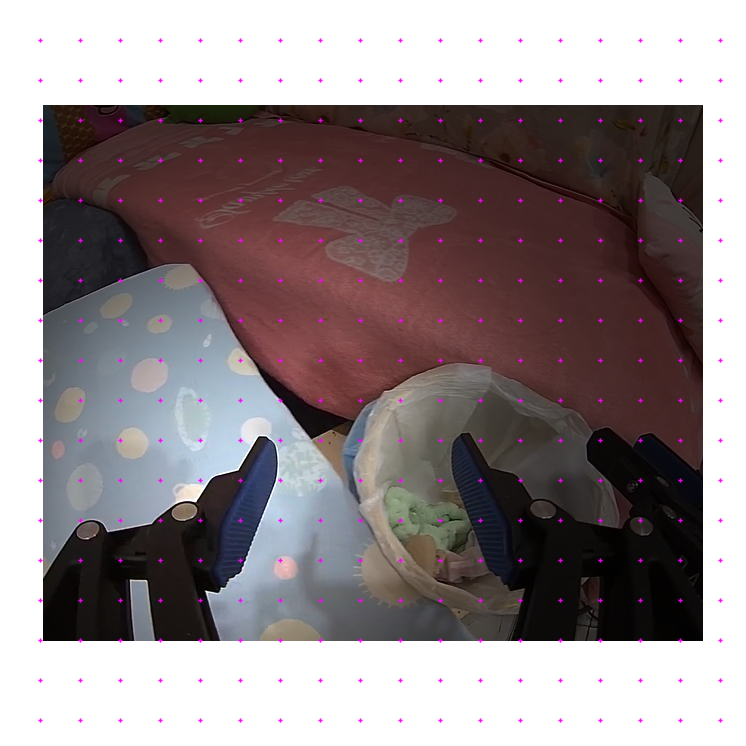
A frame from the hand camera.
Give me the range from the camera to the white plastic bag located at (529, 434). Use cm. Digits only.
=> 37.8
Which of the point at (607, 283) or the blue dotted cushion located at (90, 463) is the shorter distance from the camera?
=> blue dotted cushion located at (90, 463)
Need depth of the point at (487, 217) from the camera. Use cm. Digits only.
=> 56.4
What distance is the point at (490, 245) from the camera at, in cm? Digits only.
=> 50.5
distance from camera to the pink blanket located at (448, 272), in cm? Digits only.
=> 44.3
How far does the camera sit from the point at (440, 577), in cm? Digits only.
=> 36.4
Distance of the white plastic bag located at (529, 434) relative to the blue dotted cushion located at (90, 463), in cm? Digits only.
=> 46.4
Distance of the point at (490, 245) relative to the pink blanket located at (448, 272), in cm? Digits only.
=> 12.4
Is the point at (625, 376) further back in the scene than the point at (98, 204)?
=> no
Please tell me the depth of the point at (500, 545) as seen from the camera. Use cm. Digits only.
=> 7.8
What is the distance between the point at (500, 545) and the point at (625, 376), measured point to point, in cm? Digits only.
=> 41.0
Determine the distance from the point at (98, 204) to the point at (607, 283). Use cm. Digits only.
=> 103.0
